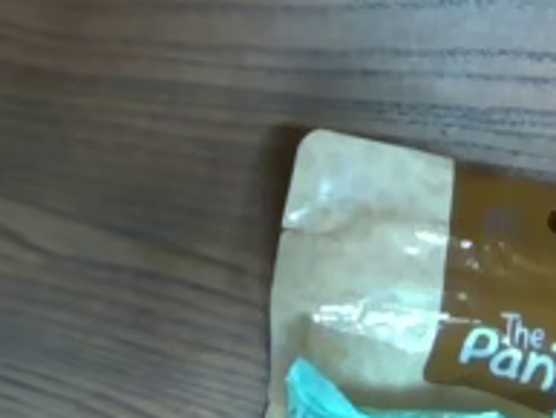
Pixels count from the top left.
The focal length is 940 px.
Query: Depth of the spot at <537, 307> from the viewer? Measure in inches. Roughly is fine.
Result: 10 inches
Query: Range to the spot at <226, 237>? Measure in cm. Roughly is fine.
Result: 28 centimetres
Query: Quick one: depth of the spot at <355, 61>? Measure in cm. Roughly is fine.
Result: 27 centimetres
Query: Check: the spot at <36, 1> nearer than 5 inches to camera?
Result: nope
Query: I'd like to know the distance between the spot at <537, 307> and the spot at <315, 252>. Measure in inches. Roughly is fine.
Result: 2 inches
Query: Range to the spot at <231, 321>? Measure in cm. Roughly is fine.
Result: 29 centimetres
